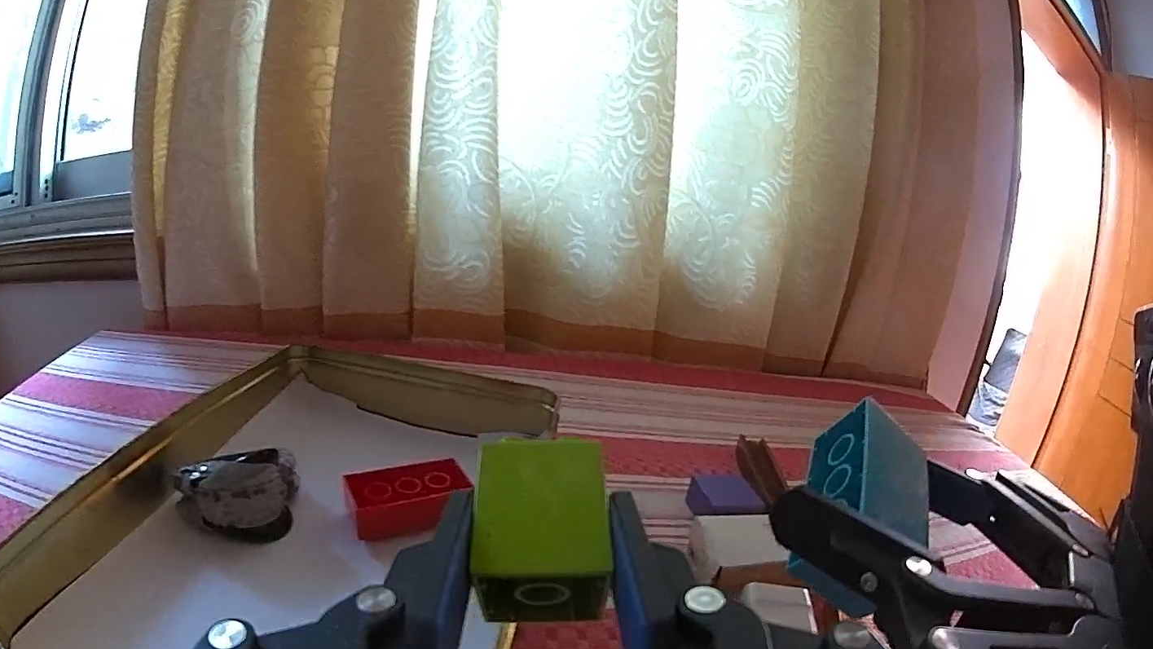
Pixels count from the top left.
Input: What's the distance to the teal brick seen at (x=868, y=464) from the camera position?
Output: around 12.7 cm
Input: Edge to edge, how wide is the green brick seen at (x=542, y=549)?
Output: around 3.0 cm
